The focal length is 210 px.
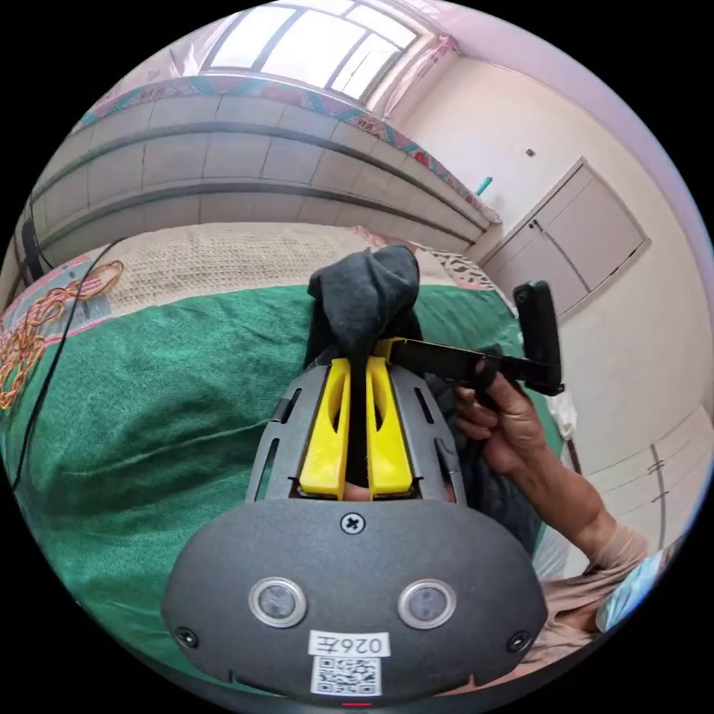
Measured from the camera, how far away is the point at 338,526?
45mm

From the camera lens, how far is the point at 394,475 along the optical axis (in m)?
0.064

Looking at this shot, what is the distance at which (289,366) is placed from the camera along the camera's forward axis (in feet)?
0.833

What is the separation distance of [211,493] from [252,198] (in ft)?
3.533

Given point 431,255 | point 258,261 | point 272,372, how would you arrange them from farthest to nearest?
point 431,255
point 258,261
point 272,372

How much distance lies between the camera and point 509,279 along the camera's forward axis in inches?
83.82

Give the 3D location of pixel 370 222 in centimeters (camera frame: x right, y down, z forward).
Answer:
(7.9, -95.3, 124.1)

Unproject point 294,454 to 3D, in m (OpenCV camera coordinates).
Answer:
(-0.023, 0.033, 0.069)

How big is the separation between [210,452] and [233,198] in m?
1.011

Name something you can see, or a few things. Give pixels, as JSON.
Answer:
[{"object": "tiled ledge", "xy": [223, 163]}, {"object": "orange cord", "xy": [44, 316]}, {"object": "green cover", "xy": [163, 401]}, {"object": "door", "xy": [587, 238]}]

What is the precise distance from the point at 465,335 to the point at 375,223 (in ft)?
3.862

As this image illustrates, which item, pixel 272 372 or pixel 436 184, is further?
pixel 436 184

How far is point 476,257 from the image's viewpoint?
91.72 inches

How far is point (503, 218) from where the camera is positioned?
184.9 cm

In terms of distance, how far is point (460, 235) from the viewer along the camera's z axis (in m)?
1.963

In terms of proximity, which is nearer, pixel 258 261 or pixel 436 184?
pixel 258 261

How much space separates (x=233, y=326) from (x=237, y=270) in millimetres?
134

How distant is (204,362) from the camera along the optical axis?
19.7cm
